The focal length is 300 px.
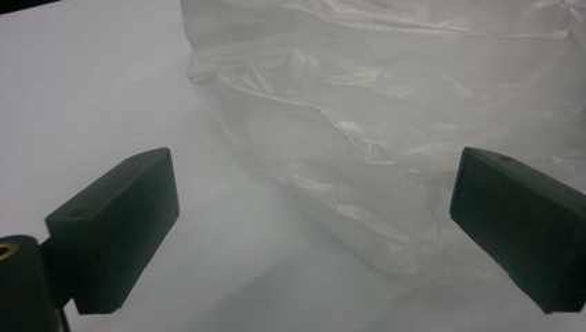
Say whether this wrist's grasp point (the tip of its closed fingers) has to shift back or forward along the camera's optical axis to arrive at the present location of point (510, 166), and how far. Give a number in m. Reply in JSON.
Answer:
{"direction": "back", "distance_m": 0.036}

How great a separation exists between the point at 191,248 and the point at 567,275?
4.98 inches

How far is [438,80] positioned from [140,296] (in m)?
0.152

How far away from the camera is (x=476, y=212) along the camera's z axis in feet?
0.269

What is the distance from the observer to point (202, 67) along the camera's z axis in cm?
14.9

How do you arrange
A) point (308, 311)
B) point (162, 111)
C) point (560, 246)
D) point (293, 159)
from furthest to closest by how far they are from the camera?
point (162, 111), point (293, 159), point (308, 311), point (560, 246)

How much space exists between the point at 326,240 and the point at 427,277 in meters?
0.043

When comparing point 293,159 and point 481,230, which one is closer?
point 481,230

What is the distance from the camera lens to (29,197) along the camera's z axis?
0.509 feet

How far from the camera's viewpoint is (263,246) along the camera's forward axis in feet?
0.441

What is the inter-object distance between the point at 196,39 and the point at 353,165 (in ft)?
0.316

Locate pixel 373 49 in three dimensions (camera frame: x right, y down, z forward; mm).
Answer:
(32, -46, 118)

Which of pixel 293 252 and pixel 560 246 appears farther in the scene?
pixel 293 252

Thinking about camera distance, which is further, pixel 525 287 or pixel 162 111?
pixel 162 111

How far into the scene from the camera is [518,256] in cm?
7.0

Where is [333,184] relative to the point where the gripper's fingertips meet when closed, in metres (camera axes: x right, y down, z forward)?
(0.008, 0.006, 0.020)

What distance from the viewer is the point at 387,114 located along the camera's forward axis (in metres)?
0.133

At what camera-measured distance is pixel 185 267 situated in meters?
0.129

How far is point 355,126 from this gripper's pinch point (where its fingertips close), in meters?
0.037

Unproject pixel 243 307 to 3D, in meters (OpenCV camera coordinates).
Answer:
(-0.019, 0.056, 0.118)

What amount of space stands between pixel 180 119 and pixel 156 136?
0.060ft

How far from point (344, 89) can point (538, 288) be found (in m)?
0.093

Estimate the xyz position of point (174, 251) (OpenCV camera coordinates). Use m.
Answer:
(-0.053, 0.038, 0.134)

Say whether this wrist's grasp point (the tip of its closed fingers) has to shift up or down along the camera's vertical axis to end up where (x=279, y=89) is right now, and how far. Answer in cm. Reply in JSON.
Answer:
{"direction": "up", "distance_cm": 3.7}

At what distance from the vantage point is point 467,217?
0.278 feet

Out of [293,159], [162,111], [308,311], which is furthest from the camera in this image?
[162,111]

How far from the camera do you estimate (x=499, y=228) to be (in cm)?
7.5
